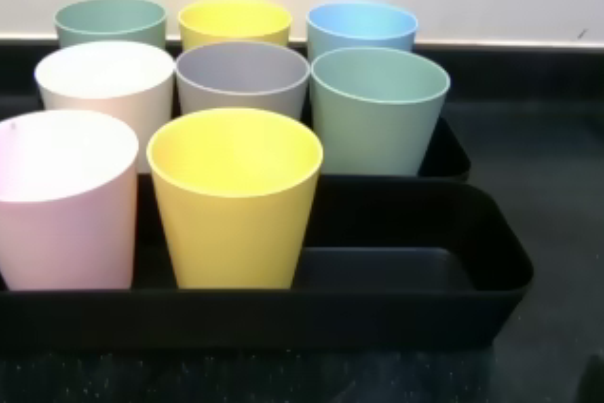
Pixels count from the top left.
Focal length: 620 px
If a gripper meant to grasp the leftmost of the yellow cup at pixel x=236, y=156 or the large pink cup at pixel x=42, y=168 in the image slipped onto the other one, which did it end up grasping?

the yellow cup

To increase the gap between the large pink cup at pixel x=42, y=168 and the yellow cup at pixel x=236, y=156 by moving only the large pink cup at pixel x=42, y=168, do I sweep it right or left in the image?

left

